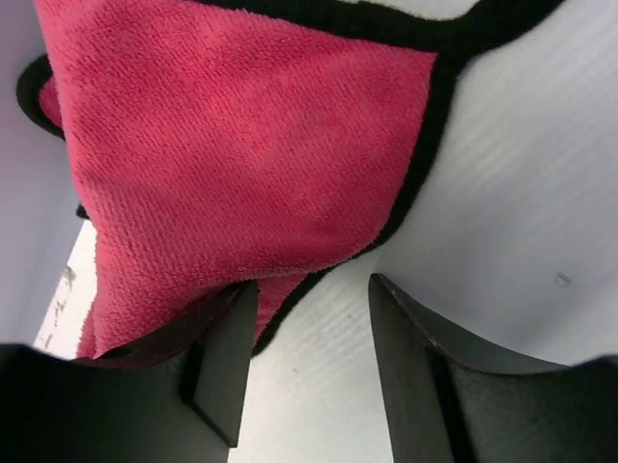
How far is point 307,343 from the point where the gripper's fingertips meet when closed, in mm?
42

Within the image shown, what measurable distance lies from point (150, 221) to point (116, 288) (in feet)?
0.073

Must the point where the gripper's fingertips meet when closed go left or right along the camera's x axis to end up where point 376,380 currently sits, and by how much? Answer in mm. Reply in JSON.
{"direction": "right", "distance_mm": 27}

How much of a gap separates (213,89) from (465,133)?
82 mm

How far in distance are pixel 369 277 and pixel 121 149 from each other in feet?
0.326

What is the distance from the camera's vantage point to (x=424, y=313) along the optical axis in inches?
4.06

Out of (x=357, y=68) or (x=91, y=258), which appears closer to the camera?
(x=357, y=68)

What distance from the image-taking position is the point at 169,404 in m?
0.061

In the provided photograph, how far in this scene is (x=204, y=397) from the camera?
79 mm

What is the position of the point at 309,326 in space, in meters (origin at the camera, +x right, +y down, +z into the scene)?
(-0.003, 0.041, 0.174)

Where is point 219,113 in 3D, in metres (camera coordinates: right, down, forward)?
(-0.030, -0.038, 0.116)

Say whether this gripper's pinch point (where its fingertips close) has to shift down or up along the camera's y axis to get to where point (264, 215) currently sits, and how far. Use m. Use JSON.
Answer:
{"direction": "up", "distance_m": 0.025}

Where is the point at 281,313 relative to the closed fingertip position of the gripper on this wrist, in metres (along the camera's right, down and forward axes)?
(-0.015, 0.017, 0.027)

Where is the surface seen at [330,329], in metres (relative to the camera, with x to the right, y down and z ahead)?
(0.006, 0.041, 0.168)

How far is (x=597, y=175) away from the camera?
109 millimetres

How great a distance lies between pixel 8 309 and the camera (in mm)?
297

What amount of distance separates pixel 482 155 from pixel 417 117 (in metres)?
0.025

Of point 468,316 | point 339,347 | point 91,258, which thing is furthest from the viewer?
point 91,258

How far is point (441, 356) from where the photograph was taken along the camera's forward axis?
7.4 centimetres

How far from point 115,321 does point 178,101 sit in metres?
0.069

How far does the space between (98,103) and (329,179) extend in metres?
0.072

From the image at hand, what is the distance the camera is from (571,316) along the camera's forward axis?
120mm

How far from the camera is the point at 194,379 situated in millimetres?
72

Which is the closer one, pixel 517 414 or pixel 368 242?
pixel 517 414

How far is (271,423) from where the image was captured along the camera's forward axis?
20.0cm

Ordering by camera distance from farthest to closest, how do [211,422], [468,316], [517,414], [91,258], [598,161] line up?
[91,258] > [468,316] > [598,161] > [211,422] > [517,414]
